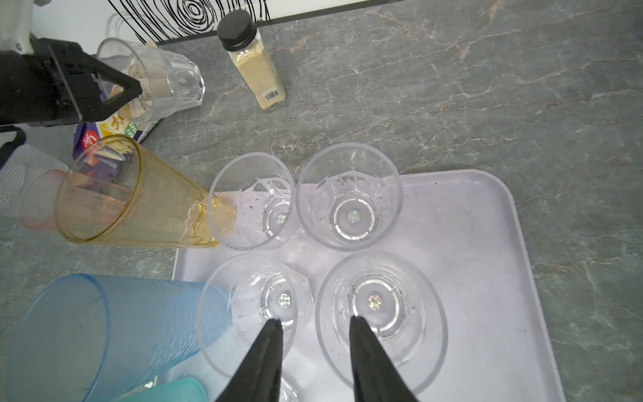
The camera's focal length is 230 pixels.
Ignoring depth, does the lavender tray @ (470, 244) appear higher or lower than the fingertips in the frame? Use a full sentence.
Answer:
The lavender tray @ (470, 244) is higher in the frame.
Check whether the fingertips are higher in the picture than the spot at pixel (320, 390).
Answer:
Yes.
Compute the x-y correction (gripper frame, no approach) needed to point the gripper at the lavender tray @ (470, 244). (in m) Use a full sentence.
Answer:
Aligning the claw with the lavender tray @ (470, 244) in the gripper's own frame takes 0.16 m to the right and 0.05 m down.
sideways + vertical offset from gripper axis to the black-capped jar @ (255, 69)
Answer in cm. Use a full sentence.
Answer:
The sideways and vertical offset from the gripper's axis to the black-capped jar @ (255, 69) is 7 cm to the left and 10 cm up.
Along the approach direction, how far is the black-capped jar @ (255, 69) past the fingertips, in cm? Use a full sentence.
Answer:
Moving straight along its axis, the tool tip reaches the level of the black-capped jar @ (255, 69) after 25 cm.
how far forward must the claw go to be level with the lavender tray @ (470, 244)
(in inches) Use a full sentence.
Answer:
Along where the gripper points, the separation between its tips and the lavender tray @ (470, 244) is 5 in.
